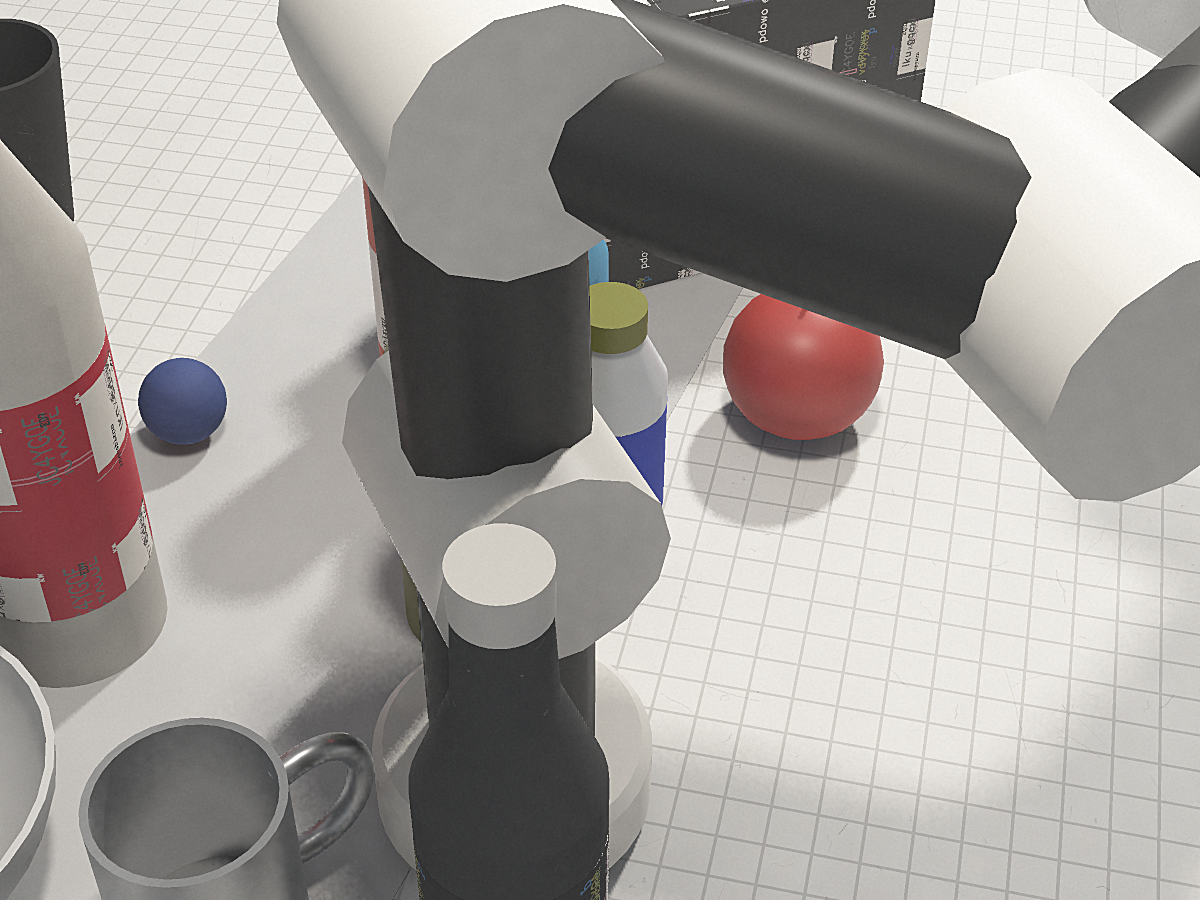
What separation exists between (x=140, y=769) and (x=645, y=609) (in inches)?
9.24

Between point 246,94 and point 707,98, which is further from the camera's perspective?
point 246,94

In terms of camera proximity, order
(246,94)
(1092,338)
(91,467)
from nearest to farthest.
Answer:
(1092,338)
(91,467)
(246,94)

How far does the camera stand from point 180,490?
0.841 metres

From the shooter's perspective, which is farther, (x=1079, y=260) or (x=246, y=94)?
(x=246, y=94)

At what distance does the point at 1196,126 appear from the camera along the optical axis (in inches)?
19.49

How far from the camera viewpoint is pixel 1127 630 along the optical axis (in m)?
0.784

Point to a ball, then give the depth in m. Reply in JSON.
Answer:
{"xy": [182, 401], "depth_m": 0.836}

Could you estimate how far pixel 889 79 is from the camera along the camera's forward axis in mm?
926

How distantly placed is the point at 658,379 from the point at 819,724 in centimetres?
15.3

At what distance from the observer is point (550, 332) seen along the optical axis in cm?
53.3

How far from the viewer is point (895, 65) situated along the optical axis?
92.1 cm

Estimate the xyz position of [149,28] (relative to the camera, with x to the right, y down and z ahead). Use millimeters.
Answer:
(-274, -257, 1136)

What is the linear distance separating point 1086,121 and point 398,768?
34.9 cm

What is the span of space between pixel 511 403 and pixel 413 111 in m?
0.119

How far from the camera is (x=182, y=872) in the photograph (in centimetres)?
68.8

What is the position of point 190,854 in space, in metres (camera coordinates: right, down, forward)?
(-0.151, 0.149, 0.688)

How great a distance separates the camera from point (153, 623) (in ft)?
2.526
